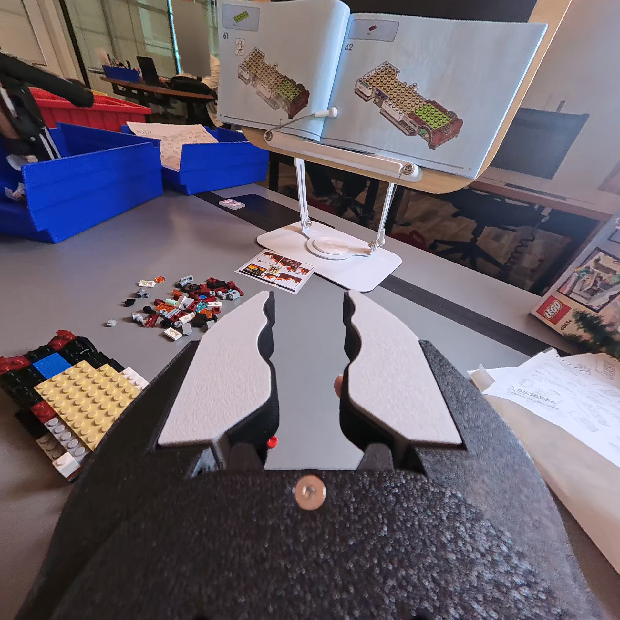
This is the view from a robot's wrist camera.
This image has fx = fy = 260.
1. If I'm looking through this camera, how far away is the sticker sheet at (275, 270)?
Approximately 389 millimeters.
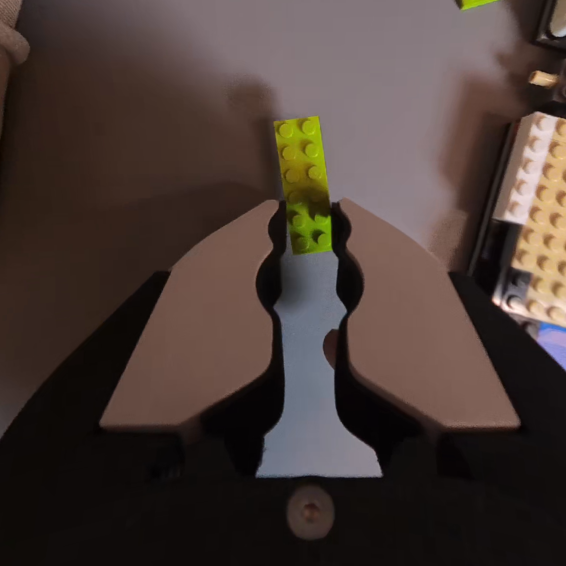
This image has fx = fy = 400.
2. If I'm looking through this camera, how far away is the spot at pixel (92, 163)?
Approximately 159 millimeters.
